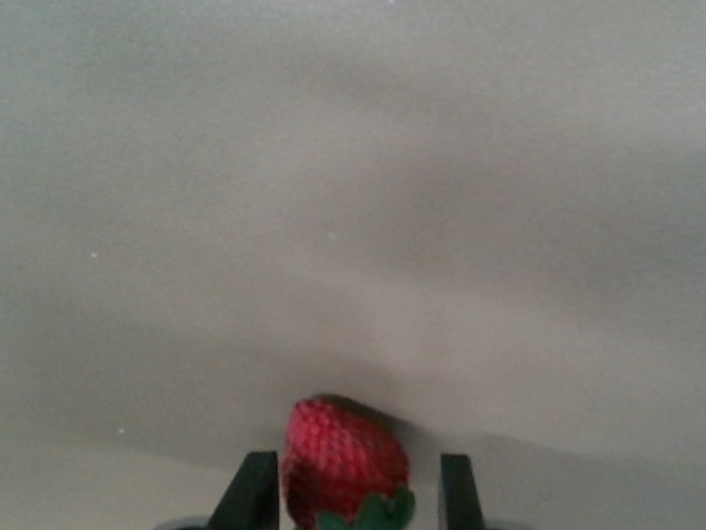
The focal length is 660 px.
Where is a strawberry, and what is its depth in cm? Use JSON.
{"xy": [351, 503], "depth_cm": 15.1}
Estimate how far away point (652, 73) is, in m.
0.143
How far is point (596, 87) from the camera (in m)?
0.144
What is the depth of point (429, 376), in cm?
16.8
